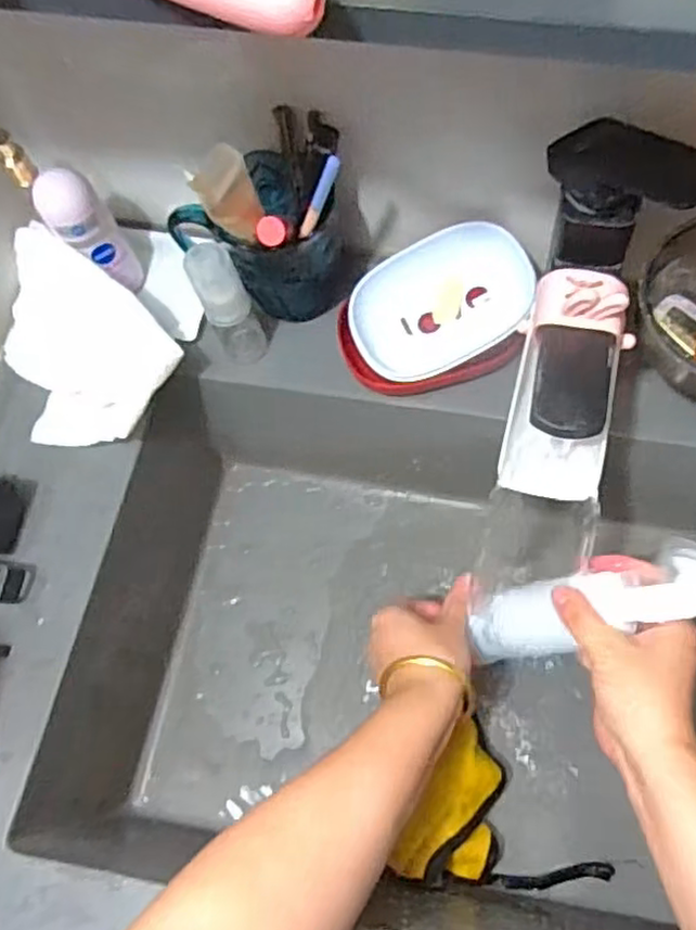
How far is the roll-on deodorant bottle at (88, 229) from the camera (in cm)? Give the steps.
Edge pixels: (36, 174), (144, 283)
Physical span ~ 10.6 cm
Span in the image = sqrt((144 - 36)**2 + (283 - 174)**2) = 153 px
Focal length ~ 730 px
Depth = focal length * physical span / span in the image = 730 * 10.6 / 153 = 50.6 cm
